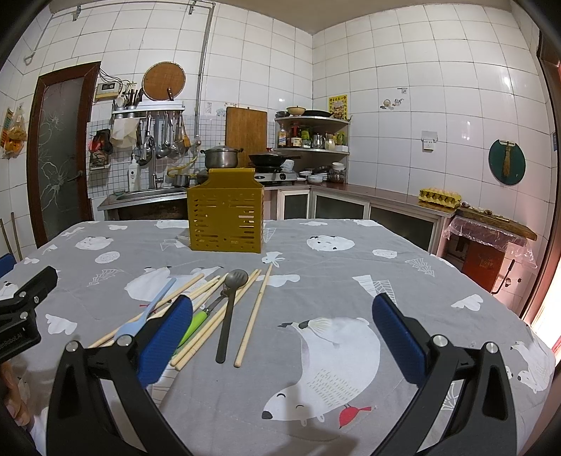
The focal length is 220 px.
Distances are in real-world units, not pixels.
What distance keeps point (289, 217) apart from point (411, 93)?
1.541 metres

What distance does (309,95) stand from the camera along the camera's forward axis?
2.196 metres

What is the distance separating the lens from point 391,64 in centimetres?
138.2

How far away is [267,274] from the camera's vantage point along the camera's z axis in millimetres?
345

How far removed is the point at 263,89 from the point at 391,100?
1.225m

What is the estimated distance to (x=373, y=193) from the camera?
145.2 cm

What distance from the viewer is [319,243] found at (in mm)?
487

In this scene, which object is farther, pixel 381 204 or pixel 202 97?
pixel 202 97

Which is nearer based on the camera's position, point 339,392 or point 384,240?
point 339,392

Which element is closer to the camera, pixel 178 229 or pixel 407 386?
pixel 407 386

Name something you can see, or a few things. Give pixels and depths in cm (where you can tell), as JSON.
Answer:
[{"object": "green-handled utensil", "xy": [191, 325]}, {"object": "dark grey spoon", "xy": [229, 310], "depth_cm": 25.1}]

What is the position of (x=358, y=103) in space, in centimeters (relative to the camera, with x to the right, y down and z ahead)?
(76.1, -122.6, 179.8)

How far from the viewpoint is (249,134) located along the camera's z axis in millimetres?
1875

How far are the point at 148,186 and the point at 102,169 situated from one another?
1.392 feet

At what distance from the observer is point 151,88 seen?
1.223m

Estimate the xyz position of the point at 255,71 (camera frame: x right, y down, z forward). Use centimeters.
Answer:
(-24.3, -154.3, 173.6)

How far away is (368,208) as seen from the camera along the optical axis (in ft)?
4.416

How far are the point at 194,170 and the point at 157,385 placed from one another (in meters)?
1.759
